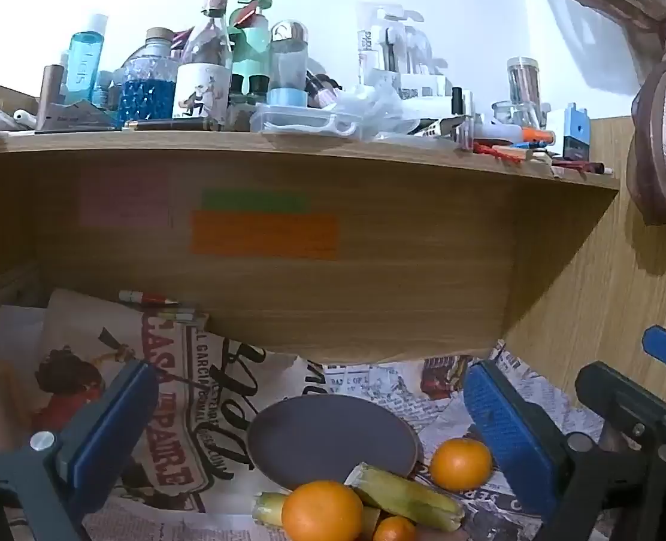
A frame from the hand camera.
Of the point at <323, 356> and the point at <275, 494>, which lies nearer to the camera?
the point at <275, 494>
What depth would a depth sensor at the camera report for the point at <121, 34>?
39.8 centimeters
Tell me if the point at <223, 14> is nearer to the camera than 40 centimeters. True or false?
true
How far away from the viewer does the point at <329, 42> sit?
46.9 centimeters
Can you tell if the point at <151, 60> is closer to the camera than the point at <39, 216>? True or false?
true
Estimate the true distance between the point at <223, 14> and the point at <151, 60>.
8.3 centimeters
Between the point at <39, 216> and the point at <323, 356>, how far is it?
49.1 centimeters
